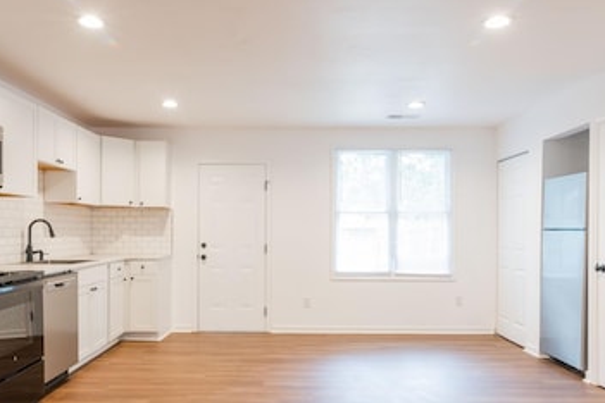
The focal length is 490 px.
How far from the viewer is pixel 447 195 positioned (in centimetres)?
625

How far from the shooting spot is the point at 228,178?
20.5 ft

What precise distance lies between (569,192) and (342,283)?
278 centimetres

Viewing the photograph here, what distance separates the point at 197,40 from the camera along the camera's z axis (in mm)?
3371

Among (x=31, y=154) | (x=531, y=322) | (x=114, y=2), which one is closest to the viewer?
(x=114, y=2)

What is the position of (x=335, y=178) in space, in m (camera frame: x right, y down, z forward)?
(0.41, -0.28, 6.27)

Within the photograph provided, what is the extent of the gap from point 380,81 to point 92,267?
124 inches

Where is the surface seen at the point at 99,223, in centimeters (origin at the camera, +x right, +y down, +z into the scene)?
(-251, 28, 609)

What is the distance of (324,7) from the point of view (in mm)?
2887

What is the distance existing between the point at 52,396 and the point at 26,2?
9.10 feet

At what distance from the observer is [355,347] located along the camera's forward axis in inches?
210

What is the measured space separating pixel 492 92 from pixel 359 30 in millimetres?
2016

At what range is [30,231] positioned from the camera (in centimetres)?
476

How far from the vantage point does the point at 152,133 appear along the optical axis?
20.5ft

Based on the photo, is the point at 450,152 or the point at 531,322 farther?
the point at 450,152

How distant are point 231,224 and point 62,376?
2.71m

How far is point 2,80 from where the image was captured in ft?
14.0

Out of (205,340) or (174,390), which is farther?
(205,340)

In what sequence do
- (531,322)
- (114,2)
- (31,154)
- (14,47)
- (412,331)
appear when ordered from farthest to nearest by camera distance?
(412,331), (531,322), (31,154), (14,47), (114,2)

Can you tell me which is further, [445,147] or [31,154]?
[445,147]

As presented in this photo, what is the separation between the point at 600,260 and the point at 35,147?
4.79 metres

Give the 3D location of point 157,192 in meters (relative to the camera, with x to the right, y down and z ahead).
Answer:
(-1.72, -0.10, 5.87)

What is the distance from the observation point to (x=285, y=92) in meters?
4.64
